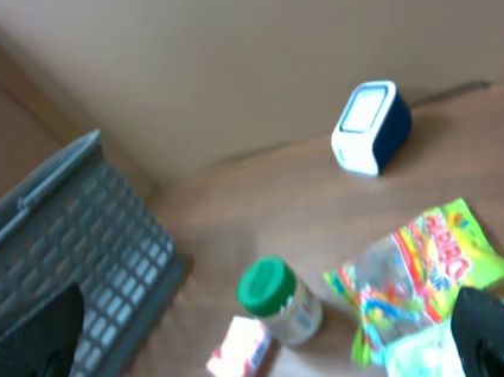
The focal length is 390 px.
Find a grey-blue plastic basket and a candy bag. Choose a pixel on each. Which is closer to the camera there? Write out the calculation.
Grey-blue plastic basket: at (70, 229), depth ≈ 55.1 cm
Candy bag: at (399, 283), depth ≈ 37.1 cm
Depths: 37.1 < 55.1
Closer to the camera: candy bag
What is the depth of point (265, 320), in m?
0.395
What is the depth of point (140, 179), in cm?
116.0
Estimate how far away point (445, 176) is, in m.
0.486
